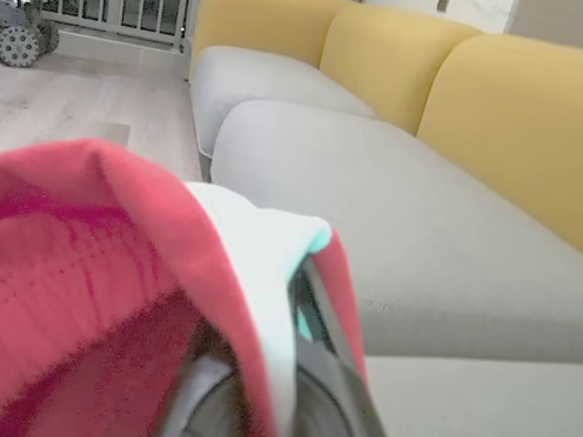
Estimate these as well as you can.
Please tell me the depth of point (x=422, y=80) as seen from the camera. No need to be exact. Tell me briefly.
The range from the camera to point (x=422, y=80) is 185 centimeters.
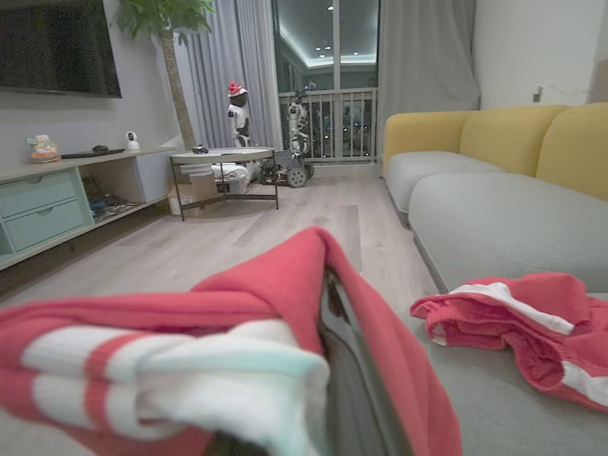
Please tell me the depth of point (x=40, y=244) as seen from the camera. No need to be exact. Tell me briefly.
The range from the camera to point (x=40, y=244) is 147 centimeters.
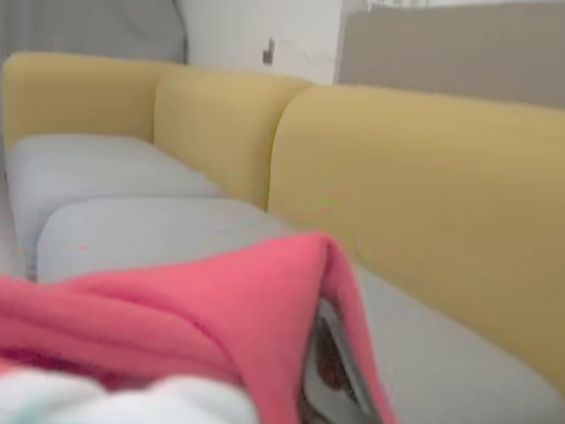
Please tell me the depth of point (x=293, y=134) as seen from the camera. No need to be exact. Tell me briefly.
The range from the camera to point (x=293, y=134) is 158 centimeters.
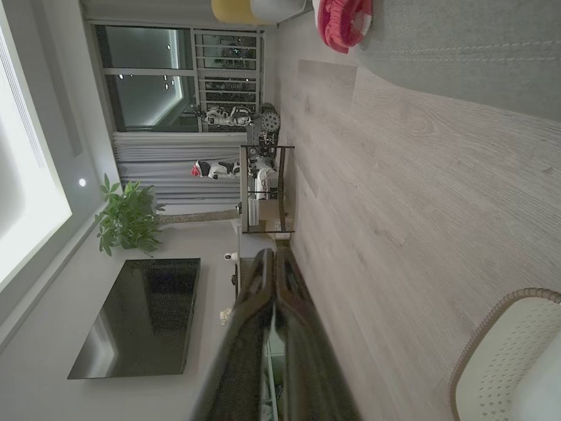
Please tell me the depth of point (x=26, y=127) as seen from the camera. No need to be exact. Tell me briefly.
The range from the camera to point (x=26, y=127) is 289 centimeters.
